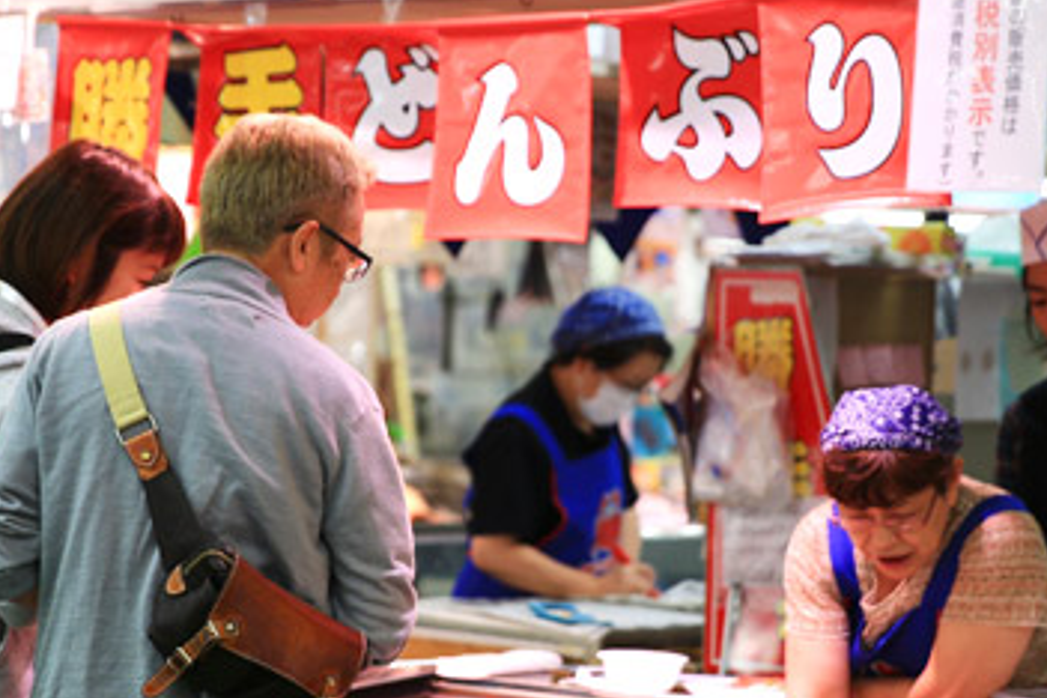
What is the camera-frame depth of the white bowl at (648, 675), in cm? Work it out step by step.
Edge pixels: (597, 656), (687, 661)
Physical span parallel to the image plane ≈ 19.5 cm
Span in the image = sqrt((687 - 597)^2 + (661 - 656)^2) = 90 px
Focal length ≈ 2140 px
Depth = focal length * physical span / span in the image = 2140 * 19.5 / 90 = 463.7 cm
